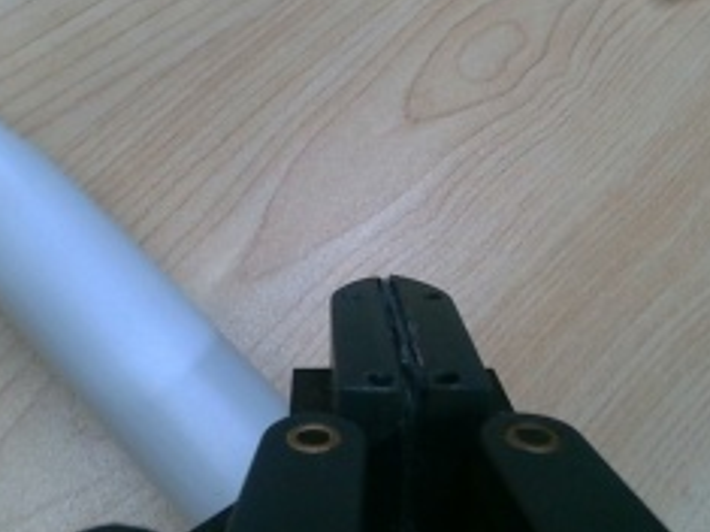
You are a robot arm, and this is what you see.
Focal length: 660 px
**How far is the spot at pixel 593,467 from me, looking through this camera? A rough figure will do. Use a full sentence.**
The camera is separated from the spot at pixel 593,467 by 68 millimeters.

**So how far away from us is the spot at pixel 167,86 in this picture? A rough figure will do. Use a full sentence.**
Along the camera's viewing axis, the spot at pixel 167,86 is 149 millimeters out.

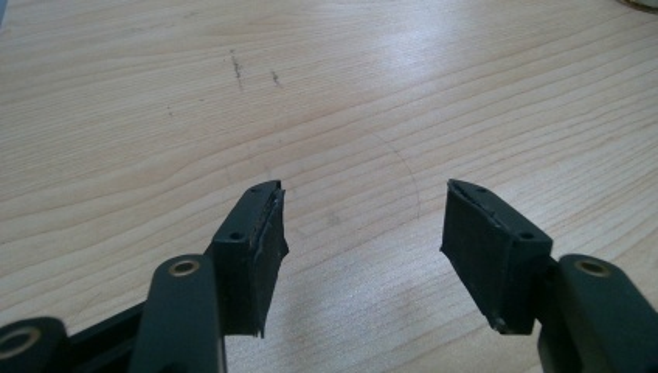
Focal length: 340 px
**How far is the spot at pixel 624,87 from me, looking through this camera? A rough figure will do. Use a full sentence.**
The camera is separated from the spot at pixel 624,87 by 188 millimeters.

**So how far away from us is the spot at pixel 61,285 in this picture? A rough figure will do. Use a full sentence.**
Along the camera's viewing axis, the spot at pixel 61,285 is 140 millimeters out.

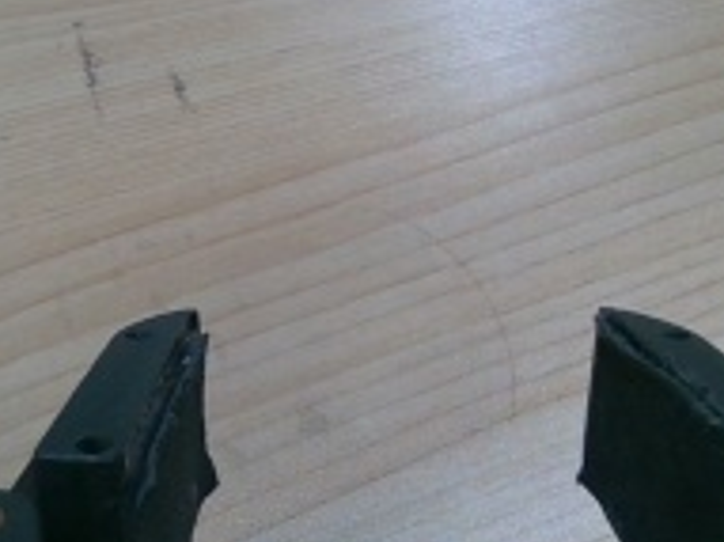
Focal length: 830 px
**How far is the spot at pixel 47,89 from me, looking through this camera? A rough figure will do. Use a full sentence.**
The camera is separated from the spot at pixel 47,89 by 212 millimeters.

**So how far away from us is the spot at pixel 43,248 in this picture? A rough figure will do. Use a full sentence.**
Along the camera's viewing axis, the spot at pixel 43,248 is 180 millimeters out.

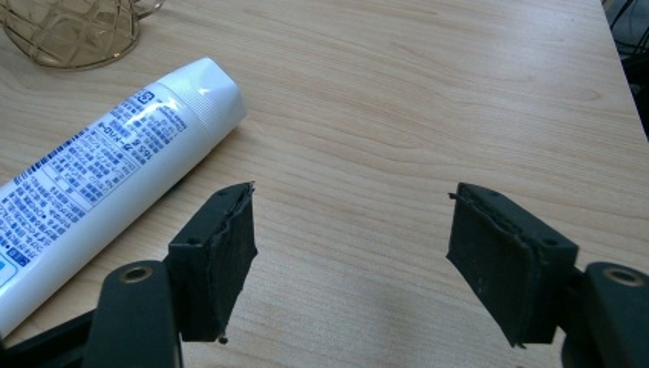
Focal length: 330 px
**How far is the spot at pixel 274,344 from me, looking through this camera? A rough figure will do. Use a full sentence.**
The camera is separated from the spot at pixel 274,344 by 120 millimeters.

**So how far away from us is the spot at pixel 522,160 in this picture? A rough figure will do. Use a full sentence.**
Along the camera's viewing axis, the spot at pixel 522,160 is 178 millimeters out.

